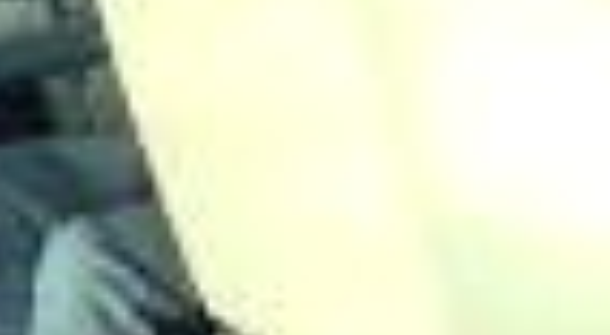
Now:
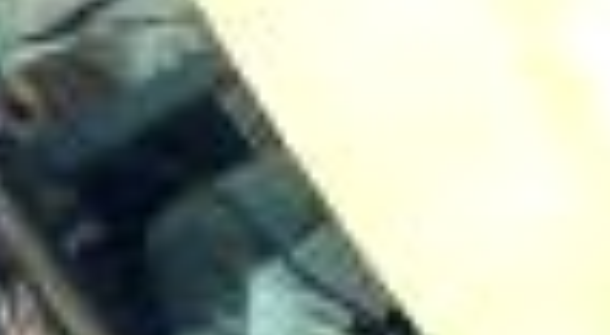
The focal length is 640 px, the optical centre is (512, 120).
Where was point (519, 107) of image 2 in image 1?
[315, 106]
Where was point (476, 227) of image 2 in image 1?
[264, 197]
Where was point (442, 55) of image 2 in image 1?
[270, 58]
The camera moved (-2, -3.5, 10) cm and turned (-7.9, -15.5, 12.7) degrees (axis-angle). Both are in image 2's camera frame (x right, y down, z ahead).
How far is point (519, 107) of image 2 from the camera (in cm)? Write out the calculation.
Match in image 1: (315, 106)
Lens distortion: small
Without the rotation = (315, 106) rotated by (7.9, 15.5, -12.7) degrees = (484, 43)
Shift in y = 43 - 107 = -64 px
Pixels from centre = 43 - 120 = -77 px
Depth = (focal length · move down - pixels from centre · move ahead) / shift = (640 · (-3.5) - (-77) · 10) / (-64) = (-2240 - (-770)) / (-64) = -1470 / (-64) = 23.0 cm
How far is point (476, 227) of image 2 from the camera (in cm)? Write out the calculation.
Match in image 1: (264, 197)
Lens distortion: too large to triangulate
Depth ≈ 28.7 cm
